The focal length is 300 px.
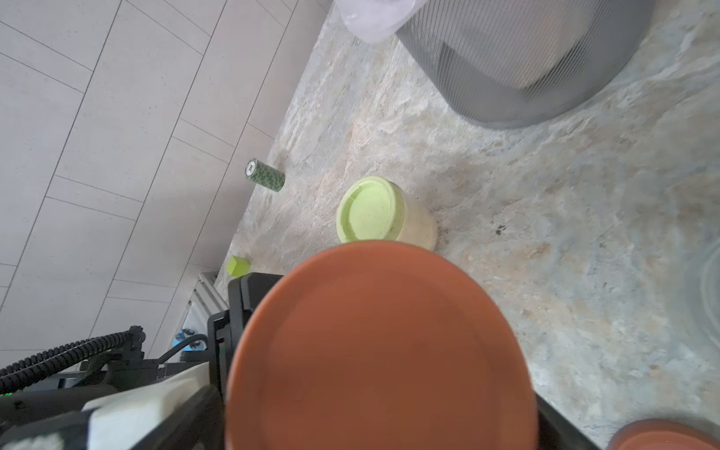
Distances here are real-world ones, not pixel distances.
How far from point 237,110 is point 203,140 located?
97mm

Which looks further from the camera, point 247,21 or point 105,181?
point 247,21

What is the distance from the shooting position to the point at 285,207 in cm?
59.2

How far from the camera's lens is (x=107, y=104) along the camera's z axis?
1.732 ft

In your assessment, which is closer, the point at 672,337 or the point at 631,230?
the point at 672,337

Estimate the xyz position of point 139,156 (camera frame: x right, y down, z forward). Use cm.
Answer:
(-43.2, -12.5, 58.1)

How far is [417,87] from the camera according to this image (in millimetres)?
458

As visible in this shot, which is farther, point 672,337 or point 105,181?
point 105,181

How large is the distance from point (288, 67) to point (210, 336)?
675 millimetres

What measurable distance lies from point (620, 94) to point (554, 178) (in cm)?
9.4

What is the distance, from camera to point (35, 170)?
497 mm

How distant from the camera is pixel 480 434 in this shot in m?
0.072

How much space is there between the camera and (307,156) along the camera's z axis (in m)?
0.590

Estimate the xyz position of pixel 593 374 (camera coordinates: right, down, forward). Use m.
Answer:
(0.204, 0.121, 0.255)

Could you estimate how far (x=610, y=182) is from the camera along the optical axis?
28.2 centimetres

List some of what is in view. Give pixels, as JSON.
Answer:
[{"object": "fitted lid", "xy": [381, 361]}]

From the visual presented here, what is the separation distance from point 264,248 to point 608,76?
56.8 cm

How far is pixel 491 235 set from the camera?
33.6 centimetres
